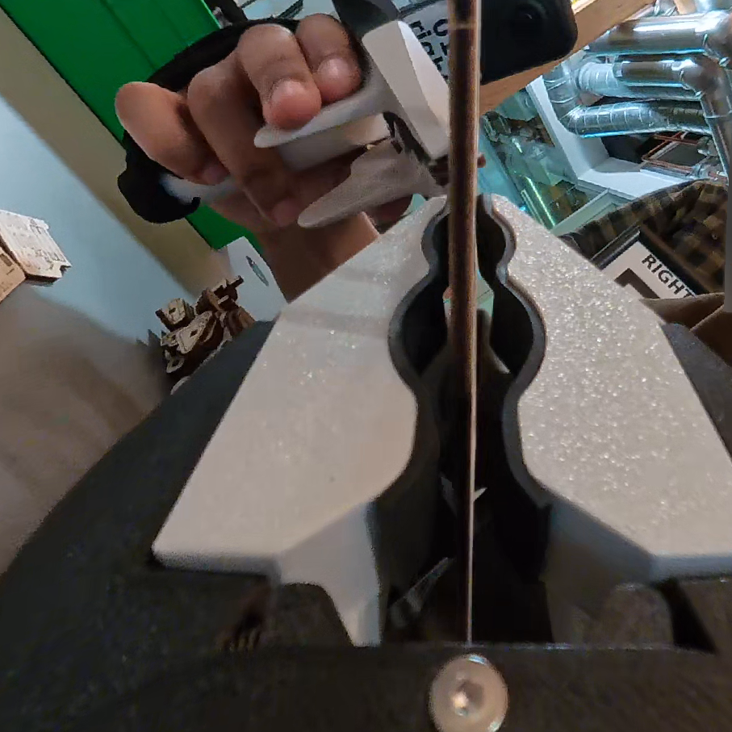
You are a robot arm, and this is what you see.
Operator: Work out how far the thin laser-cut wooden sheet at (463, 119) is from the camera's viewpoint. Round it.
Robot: Approx. 8 centimetres.
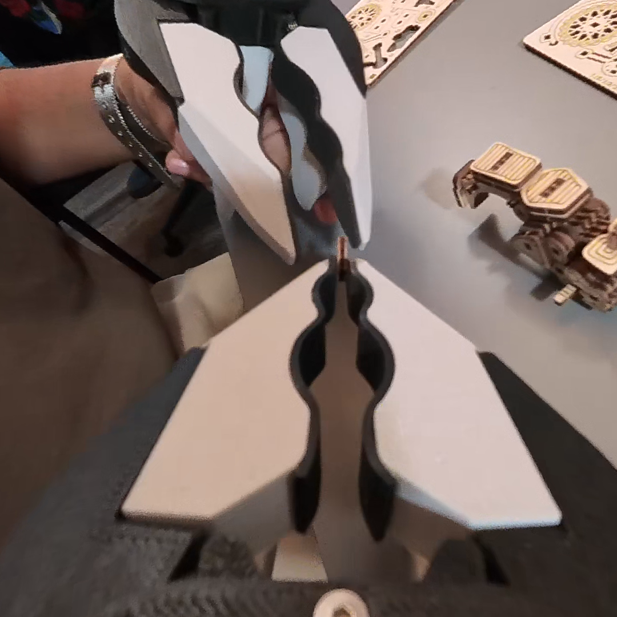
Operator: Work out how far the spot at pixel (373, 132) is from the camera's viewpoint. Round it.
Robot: Approx. 27 centimetres.
